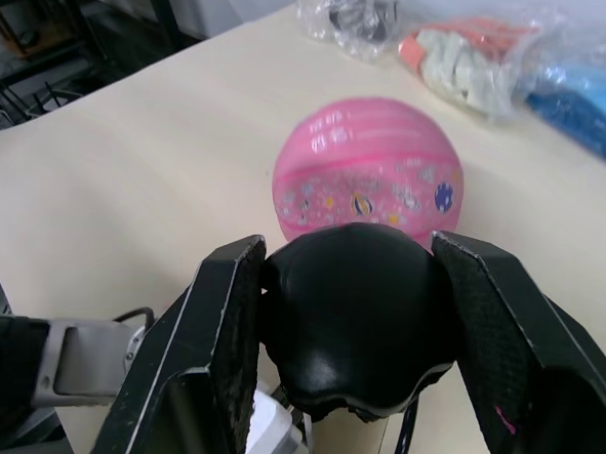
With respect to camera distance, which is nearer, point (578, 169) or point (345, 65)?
point (578, 169)

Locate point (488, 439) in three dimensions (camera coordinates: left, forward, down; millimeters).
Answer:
(-33, 70, 37)

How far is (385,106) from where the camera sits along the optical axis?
1.058ft

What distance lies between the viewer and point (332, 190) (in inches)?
12.83

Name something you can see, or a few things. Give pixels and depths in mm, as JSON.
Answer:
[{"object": "black handle", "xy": [355, 318], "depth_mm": 75}]

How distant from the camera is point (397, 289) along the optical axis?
79 mm

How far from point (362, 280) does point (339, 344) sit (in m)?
0.014

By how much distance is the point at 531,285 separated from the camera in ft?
0.216

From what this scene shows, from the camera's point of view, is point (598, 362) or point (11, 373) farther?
point (11, 373)

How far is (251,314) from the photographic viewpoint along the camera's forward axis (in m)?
0.081

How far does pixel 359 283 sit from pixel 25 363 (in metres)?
0.270

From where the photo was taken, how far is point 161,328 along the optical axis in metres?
0.063

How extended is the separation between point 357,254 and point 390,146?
0.230 meters

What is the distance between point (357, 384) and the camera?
0.069 metres

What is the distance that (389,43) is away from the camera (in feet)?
2.127

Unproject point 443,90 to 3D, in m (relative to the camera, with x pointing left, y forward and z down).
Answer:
(-0.192, 0.542, -0.186)

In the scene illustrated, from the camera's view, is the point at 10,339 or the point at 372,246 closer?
the point at 372,246

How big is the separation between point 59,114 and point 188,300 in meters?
0.754
